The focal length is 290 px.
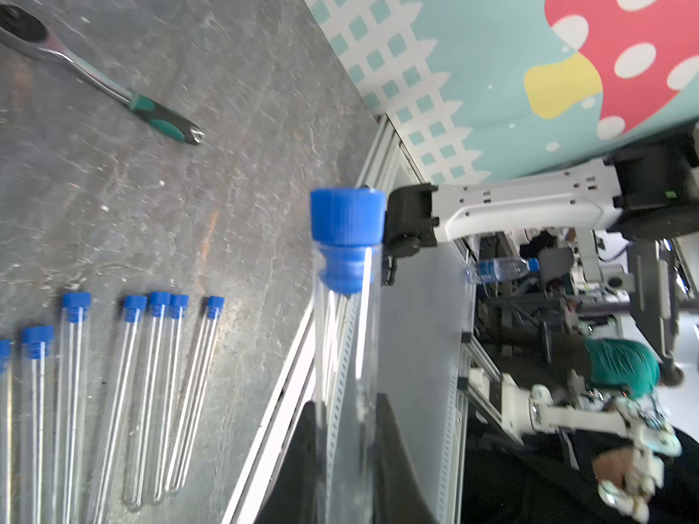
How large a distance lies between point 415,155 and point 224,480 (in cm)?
65.7

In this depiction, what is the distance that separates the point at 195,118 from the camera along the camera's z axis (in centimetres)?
31.0

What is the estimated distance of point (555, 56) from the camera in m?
0.483

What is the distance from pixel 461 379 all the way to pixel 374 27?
0.728 m

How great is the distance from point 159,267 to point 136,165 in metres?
0.090

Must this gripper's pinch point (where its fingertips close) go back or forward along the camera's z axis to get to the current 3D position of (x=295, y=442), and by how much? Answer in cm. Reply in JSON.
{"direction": "back", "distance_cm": 2.8}

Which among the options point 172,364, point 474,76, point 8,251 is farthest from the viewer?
point 474,76

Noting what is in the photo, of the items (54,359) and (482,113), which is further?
(482,113)

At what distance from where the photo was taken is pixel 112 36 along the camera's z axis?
0.849 ft

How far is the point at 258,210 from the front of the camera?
35.8cm

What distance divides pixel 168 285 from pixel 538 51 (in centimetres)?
62.8

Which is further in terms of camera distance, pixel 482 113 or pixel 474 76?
pixel 482 113

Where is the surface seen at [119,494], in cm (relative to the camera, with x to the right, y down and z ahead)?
(-17.9, 17.0, 22.7)

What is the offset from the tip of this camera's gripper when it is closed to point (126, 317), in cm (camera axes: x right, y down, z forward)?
(-18.2, -0.5, 14.1)

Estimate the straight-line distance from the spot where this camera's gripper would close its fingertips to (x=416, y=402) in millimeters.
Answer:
545

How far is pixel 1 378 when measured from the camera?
7.39 inches

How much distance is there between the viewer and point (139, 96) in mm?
259

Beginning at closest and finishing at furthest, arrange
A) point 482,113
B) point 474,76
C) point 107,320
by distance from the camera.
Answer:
point 107,320
point 474,76
point 482,113

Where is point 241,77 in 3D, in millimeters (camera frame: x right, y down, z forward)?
(-138, -220, 363)

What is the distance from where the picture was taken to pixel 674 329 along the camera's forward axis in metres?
0.445

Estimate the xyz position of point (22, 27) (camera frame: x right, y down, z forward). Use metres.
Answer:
(-0.239, -0.161, 0.203)

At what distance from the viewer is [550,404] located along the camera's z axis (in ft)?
2.777

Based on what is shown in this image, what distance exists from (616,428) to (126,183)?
3.395 ft

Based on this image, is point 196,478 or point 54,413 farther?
point 196,478

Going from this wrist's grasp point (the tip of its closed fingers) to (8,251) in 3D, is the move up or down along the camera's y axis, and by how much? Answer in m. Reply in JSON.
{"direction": "up", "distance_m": 0.055}

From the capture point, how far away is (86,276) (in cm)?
22.6

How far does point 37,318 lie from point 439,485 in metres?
0.690
